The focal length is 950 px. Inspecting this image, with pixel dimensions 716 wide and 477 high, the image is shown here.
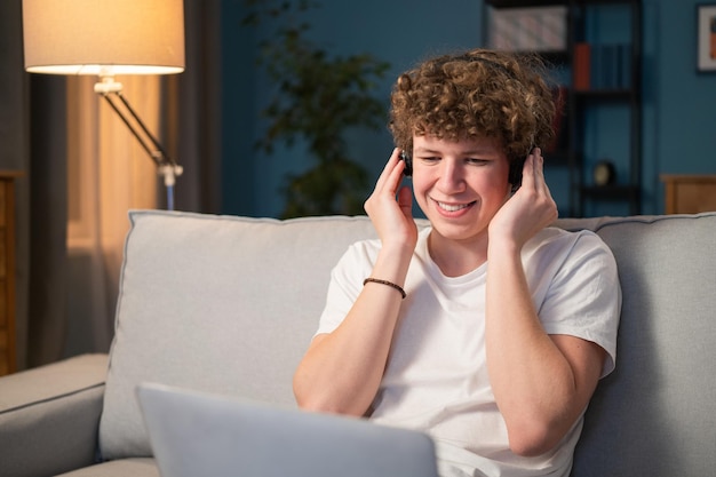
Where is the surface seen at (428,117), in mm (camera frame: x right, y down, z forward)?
(107, -184, 1440)

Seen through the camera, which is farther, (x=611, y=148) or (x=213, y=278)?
(x=611, y=148)

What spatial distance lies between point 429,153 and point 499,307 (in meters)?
0.28

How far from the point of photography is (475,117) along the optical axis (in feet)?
4.66

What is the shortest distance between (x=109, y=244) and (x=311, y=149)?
1.26 m

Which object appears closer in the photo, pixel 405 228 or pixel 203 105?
pixel 405 228

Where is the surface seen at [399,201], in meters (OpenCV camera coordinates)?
(0.07, -0.06, 1.65)

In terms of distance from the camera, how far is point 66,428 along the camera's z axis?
1805mm

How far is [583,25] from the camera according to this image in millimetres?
5148

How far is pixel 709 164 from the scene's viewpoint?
16.4 ft

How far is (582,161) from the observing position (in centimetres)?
520

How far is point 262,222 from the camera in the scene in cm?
189

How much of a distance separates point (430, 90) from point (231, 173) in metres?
4.01

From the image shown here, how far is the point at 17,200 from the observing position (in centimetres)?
336

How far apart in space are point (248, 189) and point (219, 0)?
119 centimetres

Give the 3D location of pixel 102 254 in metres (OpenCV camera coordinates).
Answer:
(-1.05, 0.07, 3.89)

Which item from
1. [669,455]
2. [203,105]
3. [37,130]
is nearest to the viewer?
[669,455]

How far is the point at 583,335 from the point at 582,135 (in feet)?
13.1

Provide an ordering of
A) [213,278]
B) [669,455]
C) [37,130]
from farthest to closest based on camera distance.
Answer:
[37,130] > [213,278] > [669,455]

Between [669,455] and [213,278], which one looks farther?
[213,278]

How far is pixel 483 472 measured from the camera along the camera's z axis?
4.31 feet

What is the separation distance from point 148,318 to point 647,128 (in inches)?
151

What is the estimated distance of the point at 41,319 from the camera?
11.6 feet
